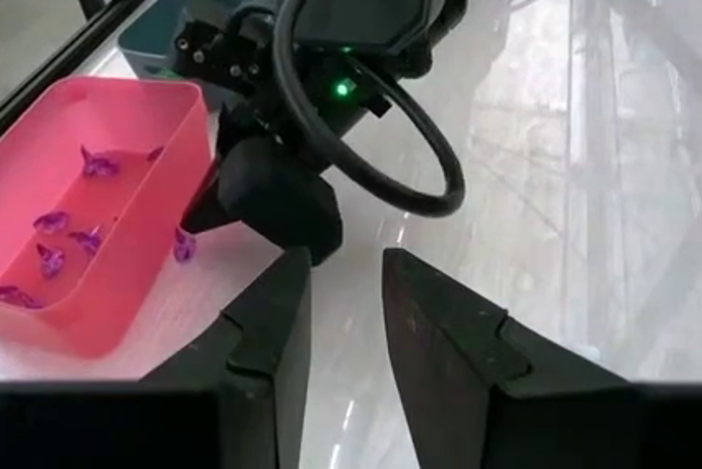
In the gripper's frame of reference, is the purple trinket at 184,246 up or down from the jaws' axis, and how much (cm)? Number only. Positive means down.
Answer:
10.6
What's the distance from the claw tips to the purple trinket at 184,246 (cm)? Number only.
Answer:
25.7
